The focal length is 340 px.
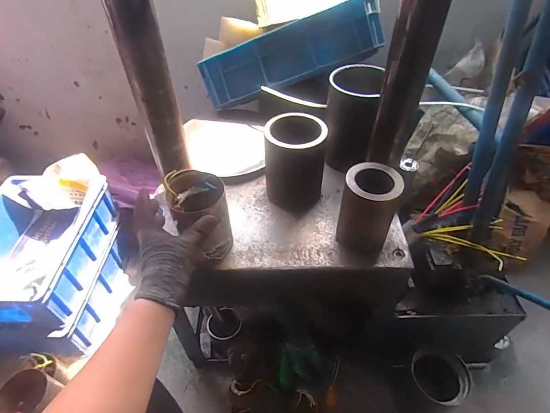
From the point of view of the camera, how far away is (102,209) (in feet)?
3.269

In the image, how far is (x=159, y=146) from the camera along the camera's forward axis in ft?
1.947

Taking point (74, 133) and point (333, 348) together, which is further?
point (74, 133)

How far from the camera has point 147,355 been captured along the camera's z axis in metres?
0.399

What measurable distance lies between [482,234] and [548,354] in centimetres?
51.3

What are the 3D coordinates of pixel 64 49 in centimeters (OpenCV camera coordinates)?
(-66.4, -49.6, 107.7)

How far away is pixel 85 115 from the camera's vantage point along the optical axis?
1.195 m

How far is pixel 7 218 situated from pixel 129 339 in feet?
2.744

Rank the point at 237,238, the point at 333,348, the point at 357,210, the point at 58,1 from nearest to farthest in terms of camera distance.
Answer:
the point at 357,210 → the point at 237,238 → the point at 333,348 → the point at 58,1

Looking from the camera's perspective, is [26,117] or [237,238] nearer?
[237,238]

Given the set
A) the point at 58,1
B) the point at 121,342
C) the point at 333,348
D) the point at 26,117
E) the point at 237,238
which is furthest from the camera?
the point at 26,117

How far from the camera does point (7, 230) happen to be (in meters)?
0.977

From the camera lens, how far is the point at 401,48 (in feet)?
1.622

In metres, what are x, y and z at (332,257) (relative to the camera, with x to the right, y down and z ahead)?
(0.101, 0.089, 0.594)

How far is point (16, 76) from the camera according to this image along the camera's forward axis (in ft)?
3.662

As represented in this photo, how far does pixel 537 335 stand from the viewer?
36.03 inches

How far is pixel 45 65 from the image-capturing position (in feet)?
3.628

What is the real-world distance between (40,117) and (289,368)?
1.177m

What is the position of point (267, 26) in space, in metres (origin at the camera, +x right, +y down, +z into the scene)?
(-0.017, -0.415, 0.787)

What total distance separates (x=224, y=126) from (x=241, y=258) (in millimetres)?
405

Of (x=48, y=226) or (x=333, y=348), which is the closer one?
(x=333, y=348)

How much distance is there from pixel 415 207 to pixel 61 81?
3.855 ft

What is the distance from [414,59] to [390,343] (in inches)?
25.69
